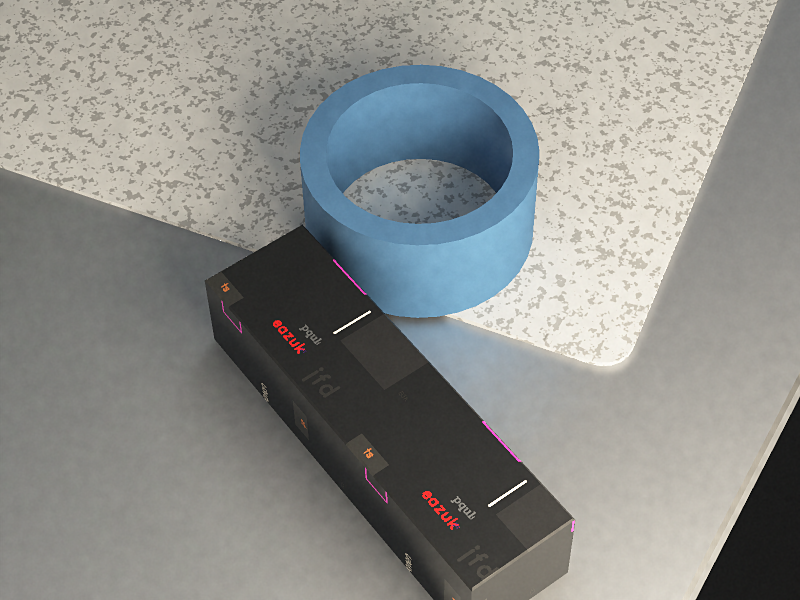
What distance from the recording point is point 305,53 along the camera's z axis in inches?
31.56

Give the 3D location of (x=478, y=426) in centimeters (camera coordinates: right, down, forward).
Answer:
(2.9, 4.6, 63.3)

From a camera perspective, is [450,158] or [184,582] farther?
[450,158]

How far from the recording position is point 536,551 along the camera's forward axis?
23.90 inches

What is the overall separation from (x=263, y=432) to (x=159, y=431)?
0.04 meters

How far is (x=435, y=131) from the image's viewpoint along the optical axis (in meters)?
0.75

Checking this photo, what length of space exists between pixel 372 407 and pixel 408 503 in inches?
1.68

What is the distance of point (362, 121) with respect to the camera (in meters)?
0.73

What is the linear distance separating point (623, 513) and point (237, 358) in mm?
165

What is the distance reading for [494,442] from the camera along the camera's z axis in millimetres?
629

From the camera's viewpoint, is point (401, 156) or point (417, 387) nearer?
point (417, 387)

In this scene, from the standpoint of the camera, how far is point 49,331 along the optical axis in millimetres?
711

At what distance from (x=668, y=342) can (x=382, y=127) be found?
15.3cm

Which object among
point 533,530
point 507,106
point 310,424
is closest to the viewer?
point 533,530

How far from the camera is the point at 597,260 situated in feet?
2.39

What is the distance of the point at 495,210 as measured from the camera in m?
0.68

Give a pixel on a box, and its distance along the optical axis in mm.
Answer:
[388,426], 633 mm

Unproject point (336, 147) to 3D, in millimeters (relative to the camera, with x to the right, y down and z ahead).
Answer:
(-27, -64, 722)
